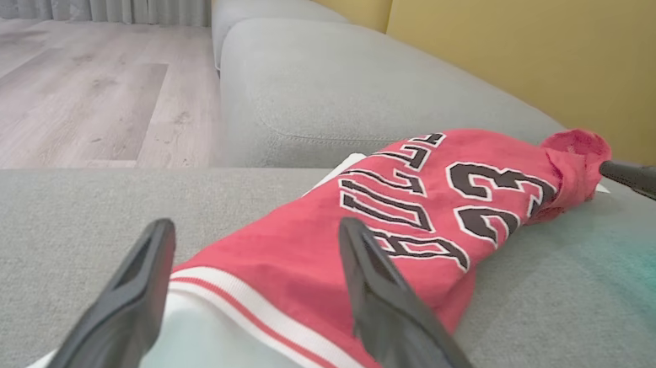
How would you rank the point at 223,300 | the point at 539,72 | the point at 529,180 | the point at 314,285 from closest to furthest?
the point at 223,300 → the point at 314,285 → the point at 529,180 → the point at 539,72

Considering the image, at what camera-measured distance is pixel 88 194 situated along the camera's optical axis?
0.303 meters

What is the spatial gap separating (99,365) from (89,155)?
1.243 m

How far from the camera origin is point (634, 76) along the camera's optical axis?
73.1 centimetres

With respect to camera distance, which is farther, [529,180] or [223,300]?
[529,180]

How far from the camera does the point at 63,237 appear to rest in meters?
0.249

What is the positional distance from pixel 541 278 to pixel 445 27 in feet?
3.595

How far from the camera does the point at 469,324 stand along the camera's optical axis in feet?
0.769

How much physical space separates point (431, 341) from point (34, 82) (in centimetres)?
204.9

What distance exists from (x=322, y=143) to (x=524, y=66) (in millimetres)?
580

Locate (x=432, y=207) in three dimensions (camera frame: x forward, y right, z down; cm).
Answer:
(27.5, 6.5, 1.5)

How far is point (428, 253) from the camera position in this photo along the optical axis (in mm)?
231

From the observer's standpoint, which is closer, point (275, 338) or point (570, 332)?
point (275, 338)

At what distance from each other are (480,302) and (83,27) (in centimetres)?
336.8

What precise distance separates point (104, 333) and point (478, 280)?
9.63 inches

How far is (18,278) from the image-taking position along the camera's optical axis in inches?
8.36

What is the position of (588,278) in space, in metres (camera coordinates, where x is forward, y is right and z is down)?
(0.290, 0.165, 0.061)

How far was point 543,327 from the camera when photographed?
243 millimetres

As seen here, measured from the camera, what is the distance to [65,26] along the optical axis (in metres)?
2.706

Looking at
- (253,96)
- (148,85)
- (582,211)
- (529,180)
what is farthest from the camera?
(148,85)

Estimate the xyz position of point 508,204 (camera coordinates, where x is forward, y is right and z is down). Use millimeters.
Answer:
(289, 115, 14)

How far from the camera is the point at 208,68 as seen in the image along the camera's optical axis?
82.91 inches

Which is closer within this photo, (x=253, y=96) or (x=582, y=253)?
(x=582, y=253)
